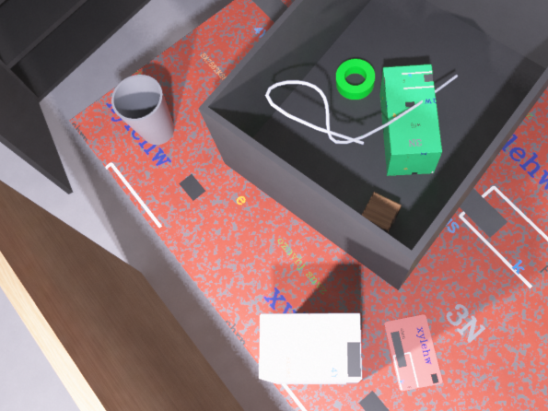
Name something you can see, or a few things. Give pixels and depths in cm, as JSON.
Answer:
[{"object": "card", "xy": [413, 353], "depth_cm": 74.1}, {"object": "box", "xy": [415, 126], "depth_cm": 75.4}, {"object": "cup", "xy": [139, 104], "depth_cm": 84.6}]

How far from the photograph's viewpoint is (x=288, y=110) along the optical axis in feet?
2.836

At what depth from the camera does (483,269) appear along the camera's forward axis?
2.511 ft

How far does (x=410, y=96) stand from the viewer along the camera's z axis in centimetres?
76.9

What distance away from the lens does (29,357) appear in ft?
5.003

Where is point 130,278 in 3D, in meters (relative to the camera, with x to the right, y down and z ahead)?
(-0.321, 0.164, 1.336)

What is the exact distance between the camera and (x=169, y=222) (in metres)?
0.832

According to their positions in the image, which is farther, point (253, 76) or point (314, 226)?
point (314, 226)

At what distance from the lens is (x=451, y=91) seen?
2.777 feet

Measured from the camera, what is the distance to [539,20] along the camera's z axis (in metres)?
0.777

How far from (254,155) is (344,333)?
0.765 feet

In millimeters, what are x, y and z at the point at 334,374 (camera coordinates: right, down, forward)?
(59, 164, 575)

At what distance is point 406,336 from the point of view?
0.748 m

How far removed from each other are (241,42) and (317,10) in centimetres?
17.4

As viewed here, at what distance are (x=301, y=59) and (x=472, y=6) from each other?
260 mm

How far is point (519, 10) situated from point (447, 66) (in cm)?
12.2
